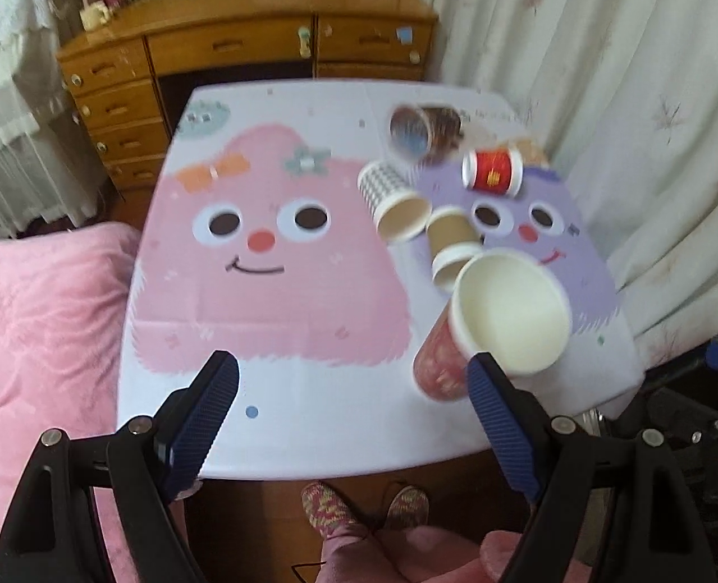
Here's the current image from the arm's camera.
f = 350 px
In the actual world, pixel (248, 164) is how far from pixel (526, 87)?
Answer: about 61 cm
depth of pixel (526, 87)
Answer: about 60 cm
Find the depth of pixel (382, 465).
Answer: about 32 cm
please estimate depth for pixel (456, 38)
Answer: about 75 cm
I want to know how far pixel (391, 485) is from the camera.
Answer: about 93 cm
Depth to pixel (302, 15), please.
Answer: about 75 cm
